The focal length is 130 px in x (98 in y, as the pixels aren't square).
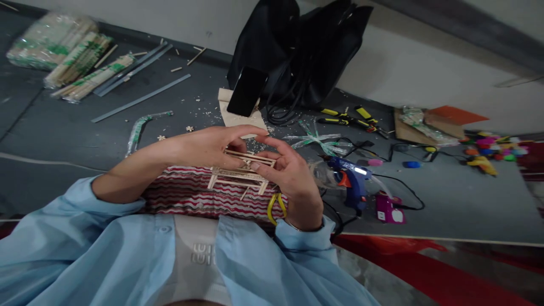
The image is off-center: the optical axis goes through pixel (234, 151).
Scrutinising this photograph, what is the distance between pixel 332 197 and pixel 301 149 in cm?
19.6

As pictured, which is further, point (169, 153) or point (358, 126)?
point (358, 126)

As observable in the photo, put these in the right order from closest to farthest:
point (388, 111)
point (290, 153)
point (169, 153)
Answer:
point (169, 153) < point (290, 153) < point (388, 111)

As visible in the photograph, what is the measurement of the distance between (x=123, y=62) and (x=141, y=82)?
6.5cm

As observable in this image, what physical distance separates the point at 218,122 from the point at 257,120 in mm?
116

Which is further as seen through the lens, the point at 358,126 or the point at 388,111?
the point at 388,111

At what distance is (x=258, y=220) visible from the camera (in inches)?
12.40

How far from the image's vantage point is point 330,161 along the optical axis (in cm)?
25.4

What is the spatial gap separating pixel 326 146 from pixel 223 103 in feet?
1.144

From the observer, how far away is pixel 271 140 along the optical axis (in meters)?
0.224

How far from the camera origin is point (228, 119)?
14.96 inches

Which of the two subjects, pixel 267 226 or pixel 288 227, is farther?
pixel 267 226

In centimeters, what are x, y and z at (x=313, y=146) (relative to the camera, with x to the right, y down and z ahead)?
(24.8, -2.2, 42.3)

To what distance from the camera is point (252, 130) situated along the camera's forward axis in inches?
7.46

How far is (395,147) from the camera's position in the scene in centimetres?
50.9

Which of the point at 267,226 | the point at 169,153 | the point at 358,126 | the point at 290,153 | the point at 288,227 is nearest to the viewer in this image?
the point at 169,153

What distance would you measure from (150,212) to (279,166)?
27.7 cm

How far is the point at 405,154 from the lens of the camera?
1.685 feet

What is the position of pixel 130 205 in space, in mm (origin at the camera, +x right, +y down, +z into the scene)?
(-175, 117, 225)

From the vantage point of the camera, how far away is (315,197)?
19.5 centimetres

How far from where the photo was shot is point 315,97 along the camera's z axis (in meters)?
0.387

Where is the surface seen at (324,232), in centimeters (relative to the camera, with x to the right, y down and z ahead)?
(16.1, 19.1, 24.3)

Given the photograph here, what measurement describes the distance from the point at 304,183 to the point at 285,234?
6.79 inches
